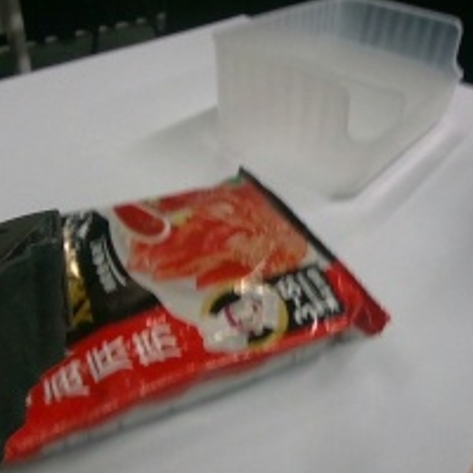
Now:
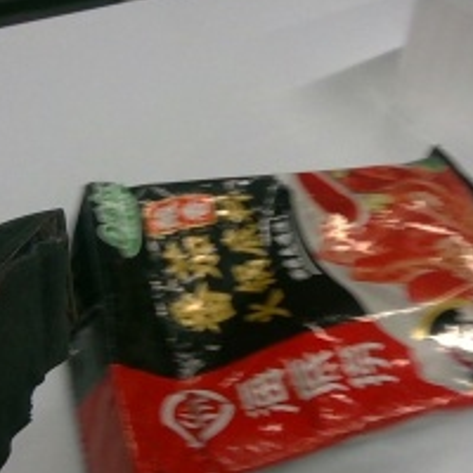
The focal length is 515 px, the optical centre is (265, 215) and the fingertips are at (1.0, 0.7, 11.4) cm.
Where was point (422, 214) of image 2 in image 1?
[217, 220]
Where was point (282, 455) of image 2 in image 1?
[73, 427]
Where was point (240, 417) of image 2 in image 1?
[41, 407]
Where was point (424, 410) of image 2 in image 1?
[201, 372]
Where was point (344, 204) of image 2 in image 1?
[152, 223]
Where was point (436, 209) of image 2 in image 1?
[230, 214]
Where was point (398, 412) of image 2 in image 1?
[177, 377]
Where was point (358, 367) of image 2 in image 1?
[145, 349]
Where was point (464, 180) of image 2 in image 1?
[264, 190]
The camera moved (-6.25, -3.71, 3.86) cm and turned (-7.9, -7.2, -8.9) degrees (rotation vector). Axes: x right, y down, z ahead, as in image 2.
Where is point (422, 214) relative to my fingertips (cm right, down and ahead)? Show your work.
Match in image 1: (217, 220)
Lens distortion: small
Corrected for the turn = (217, 220) rotated by (7.9, 7.2, 8.9) degrees = (287, 146)
Disparity in x = 287 - 422 = -135 px
Pixels from centre = 287 - 265 = 22 px
Depth = (focal length × move right - pixels from centre × move ahead) / disparity = (515 × (-6.25) - 22 × 3.86) / (-135) = (-3218.75 - 84.92) / (-135) = -3303.67 / (-135) = 24.5 cm
Right of the camera = (x - centre x) × depth / focal length = (422 - 265) × 24.5 / 515 = 7.5 cm
Down from the camera = (y - centre y) × depth / focal length = (214 - 215) × 24.5 / 515 = 0.0 cm
From the fingertips = (right, down, depth) - fingertips = (7.5, 0.0, 24.5) - (1.0, 0.7, 11.4) = (6.5, -0.7, 13.1) cm
Between the fingers? no
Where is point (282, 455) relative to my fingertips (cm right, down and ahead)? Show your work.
Match in image 1: (73, 427)
Lens distortion: small
Corrected for the turn = (73, 427) rotated by (7.9, 7.2, 8.9) degrees = (127, 317)
Disparity in x = 127 - 282 = -155 px
Pixels from centre = 127 - 265 = -138 px
Depth = (focal length × move right - pixels from centre × move ahead) / disparity = (515 × (-6.25) - (-138) × 3.86) / (-155) = (-3218.75 - (-532.68)) / (-155) = -2686.07 / (-155) = 17.3 cm
Right of the camera = (x - centre x) × depth / focal length = (282 - 265) × 17.3 / 515 = 0.6 cm
Down from the camera = (y - centre y) × depth / focal length = (455 - 215) × 17.3 / 515 = 8.1 cm
From the fingertips = (right, down, depth) - fingertips = (0.6, 8.1, 17.3) - (1.0, 0.7, 11.4) = (-0.4, 7.4, 5.9) cm
Between the fingers? no
